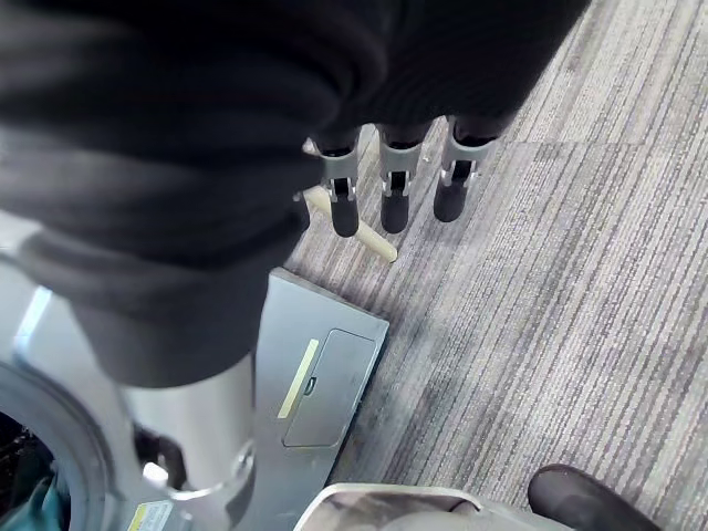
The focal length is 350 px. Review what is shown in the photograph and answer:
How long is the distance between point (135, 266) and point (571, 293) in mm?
470

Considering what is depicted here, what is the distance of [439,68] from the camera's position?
0.07 m

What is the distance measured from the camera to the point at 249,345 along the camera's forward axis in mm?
70

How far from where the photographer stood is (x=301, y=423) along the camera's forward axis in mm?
411

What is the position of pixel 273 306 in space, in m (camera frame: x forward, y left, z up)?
(0.353, 0.065, -0.025)

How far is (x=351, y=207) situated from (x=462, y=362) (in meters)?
0.34

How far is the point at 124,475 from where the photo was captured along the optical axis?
11.34 inches

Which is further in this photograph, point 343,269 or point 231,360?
point 343,269

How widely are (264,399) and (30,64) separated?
36.3cm

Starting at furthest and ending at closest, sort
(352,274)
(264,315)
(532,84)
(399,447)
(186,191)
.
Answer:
(352,274) > (399,447) > (264,315) > (532,84) > (186,191)

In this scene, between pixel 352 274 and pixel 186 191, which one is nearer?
pixel 186 191

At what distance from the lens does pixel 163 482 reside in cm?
7.4

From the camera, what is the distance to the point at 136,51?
0.04 meters

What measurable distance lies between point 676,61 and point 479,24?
0.57 m

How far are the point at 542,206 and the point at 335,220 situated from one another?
0.39 meters

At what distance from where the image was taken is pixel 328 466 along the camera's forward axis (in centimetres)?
46.7

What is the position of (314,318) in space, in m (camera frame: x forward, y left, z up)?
(0.389, 0.025, -0.040)

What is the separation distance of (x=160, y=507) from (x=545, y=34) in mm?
404

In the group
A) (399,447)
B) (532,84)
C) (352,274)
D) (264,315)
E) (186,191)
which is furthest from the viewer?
(352,274)

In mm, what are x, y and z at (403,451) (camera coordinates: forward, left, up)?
(452, -85, -219)

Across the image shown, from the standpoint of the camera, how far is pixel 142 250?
0.05 m

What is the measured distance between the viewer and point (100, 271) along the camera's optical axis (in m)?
0.05
